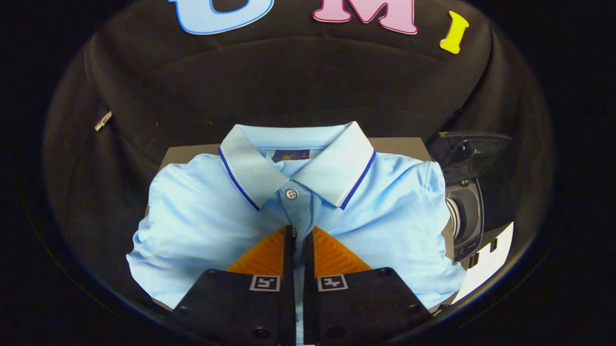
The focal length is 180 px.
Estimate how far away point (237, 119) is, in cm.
66.7
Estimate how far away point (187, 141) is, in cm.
74.0
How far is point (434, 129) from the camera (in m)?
0.843
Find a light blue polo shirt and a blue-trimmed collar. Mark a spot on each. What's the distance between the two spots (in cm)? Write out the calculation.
Light blue polo shirt: at (369, 193), depth ≈ 14.4 cm
Blue-trimmed collar: at (331, 175), depth ≈ 15.3 cm
Gap across the image ≈ 3.8 cm
Depth gap = 15.3 - 14.4 = 0.9 cm
Straight-line distance = √(gap across the image² + depth gap²) = √(3.8² + 0.9²) = 3.9 cm
